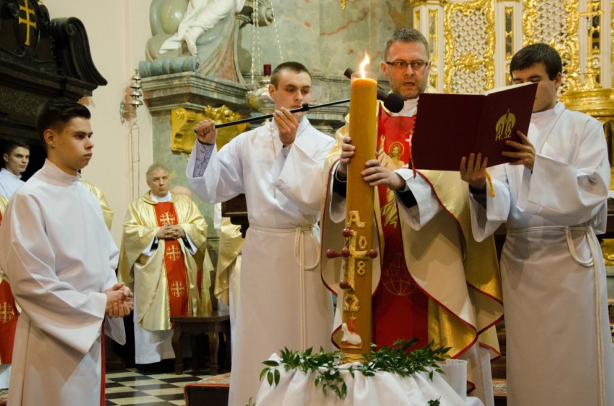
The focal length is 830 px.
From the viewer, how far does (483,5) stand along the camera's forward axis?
898cm

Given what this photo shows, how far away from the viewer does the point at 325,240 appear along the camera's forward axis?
10.0ft

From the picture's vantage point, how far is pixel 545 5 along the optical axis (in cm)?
866

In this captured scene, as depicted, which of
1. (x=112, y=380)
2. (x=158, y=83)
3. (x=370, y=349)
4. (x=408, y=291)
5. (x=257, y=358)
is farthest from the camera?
(x=158, y=83)

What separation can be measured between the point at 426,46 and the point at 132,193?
6.53 m

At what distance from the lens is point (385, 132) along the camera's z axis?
3.25m

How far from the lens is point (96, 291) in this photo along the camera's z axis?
10.7ft

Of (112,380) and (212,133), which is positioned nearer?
(212,133)

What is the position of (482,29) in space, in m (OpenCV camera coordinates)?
(1.91, -1.89, 9.01)

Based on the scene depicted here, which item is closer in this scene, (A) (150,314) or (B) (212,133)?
(B) (212,133)

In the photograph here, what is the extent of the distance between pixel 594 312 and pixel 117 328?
6.19 ft

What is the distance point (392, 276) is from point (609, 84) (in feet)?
19.8

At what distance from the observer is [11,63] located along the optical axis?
740 cm

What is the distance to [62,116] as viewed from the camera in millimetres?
3273

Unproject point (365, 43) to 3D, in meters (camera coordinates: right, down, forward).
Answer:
(0.74, -2.04, 10.61)

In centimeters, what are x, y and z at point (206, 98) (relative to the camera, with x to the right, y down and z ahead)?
(-115, -120, 947)

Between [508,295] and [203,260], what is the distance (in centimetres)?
604

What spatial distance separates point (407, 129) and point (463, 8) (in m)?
6.27

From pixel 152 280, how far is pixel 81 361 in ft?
17.5

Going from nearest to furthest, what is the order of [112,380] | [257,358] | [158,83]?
[257,358] → [112,380] → [158,83]

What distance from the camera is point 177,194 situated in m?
9.03

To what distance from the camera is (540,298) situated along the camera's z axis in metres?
3.06

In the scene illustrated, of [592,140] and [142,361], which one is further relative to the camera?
[142,361]
